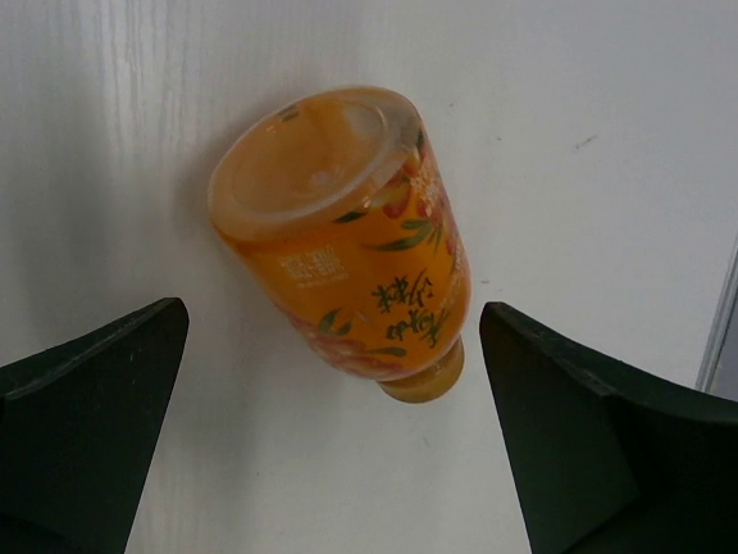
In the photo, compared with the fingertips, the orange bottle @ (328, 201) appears higher.
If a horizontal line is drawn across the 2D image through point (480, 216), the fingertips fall below it.
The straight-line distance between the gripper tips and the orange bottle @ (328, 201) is 1.7 inches.
